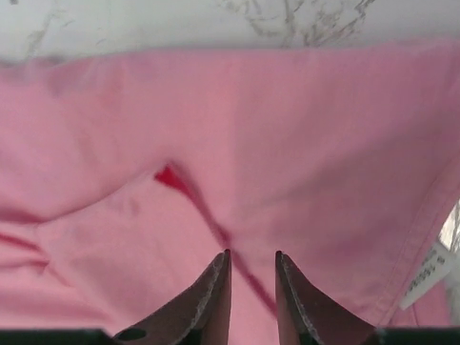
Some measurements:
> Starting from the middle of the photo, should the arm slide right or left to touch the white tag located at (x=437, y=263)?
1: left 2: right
2: right
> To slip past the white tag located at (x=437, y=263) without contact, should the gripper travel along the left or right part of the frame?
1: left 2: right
1: left
